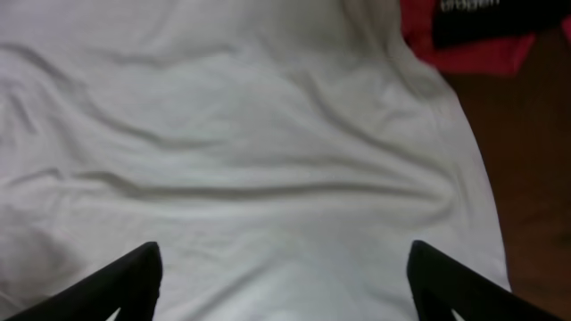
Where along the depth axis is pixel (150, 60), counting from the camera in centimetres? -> 31.5 centimeters
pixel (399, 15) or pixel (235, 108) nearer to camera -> pixel (399, 15)
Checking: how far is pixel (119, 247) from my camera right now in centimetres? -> 33.0 centimeters
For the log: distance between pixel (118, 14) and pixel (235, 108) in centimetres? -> 18.2 centimeters
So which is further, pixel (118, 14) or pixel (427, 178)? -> pixel (118, 14)
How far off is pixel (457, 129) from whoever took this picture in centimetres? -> 24.1 centimeters
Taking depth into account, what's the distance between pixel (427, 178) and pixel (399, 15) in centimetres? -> 14.2 centimeters
